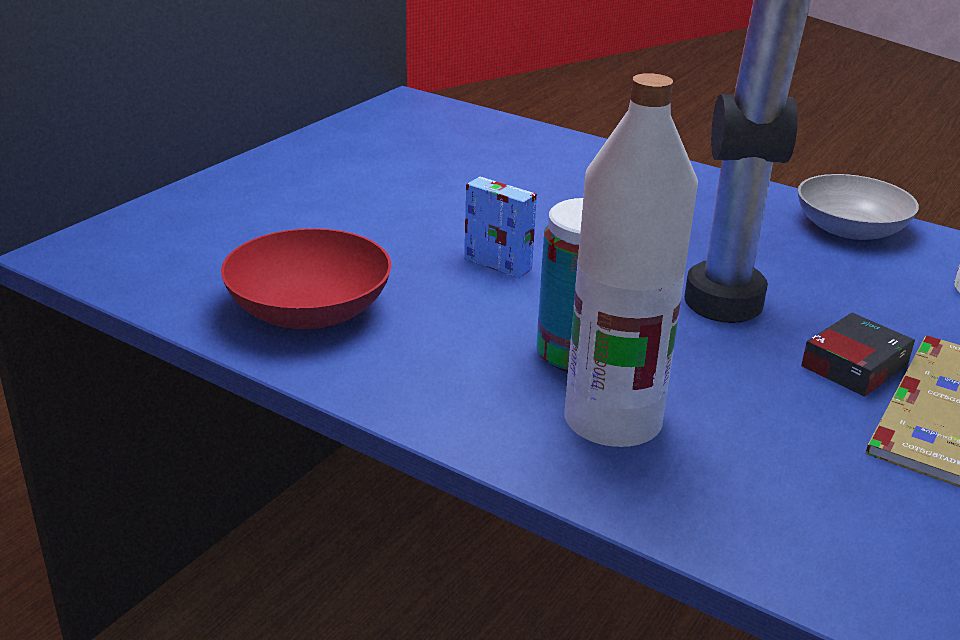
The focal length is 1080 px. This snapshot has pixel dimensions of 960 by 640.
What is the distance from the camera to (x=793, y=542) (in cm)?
83.2

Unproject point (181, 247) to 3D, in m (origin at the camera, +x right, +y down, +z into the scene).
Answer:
(-0.338, -0.082, 1.219)

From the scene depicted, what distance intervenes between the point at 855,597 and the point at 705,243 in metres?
0.567

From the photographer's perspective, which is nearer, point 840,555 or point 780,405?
point 840,555

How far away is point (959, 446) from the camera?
3.036 ft

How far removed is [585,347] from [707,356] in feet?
0.691

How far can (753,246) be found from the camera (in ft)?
3.576

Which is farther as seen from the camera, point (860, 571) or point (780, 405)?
point (780, 405)

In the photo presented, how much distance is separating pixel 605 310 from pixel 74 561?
916 mm

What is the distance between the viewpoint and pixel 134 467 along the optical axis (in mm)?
1472

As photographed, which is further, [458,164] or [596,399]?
[458,164]

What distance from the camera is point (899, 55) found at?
4.023 meters

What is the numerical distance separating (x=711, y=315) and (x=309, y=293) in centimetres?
41.9

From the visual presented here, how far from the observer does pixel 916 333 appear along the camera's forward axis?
3.632 feet

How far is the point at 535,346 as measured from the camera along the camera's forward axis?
1.063 metres

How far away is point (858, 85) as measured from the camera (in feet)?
12.158

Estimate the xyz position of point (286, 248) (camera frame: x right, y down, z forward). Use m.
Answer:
(-0.207, -0.076, 1.152)
